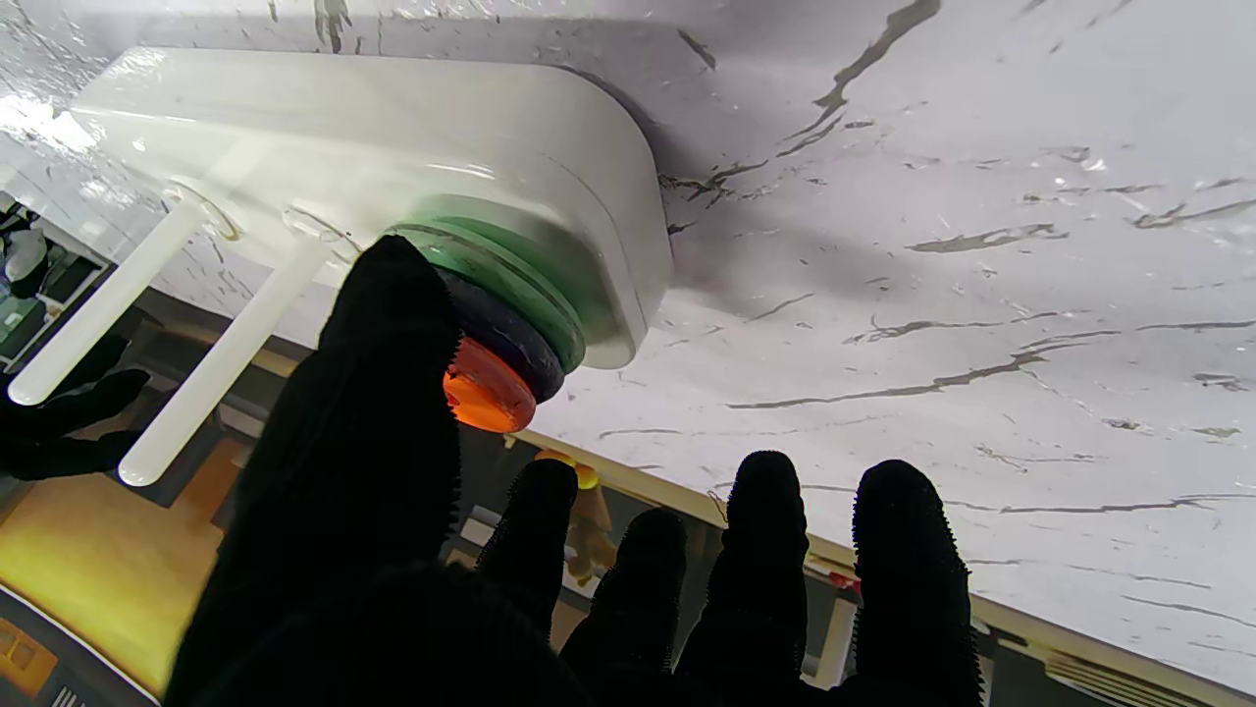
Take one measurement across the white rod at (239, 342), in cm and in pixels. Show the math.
Physical size ≈ 8.4 cm
Opposite edges: (129, 483), (318, 242)
Apparent size = √((318 - 129)² + (483 - 242)²) = 306 px
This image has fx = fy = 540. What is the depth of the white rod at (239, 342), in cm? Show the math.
Depth = focal length · physical size / apparent size = 540 · 8.4 / 306 = 14.8 cm
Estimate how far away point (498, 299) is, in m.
0.121
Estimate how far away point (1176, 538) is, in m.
0.175
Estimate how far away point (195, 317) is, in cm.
94.0
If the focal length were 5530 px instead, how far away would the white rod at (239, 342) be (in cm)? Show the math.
Depth = focal length · physical size / apparent size = 5530 · 8.4 / 306 = 151.8 cm
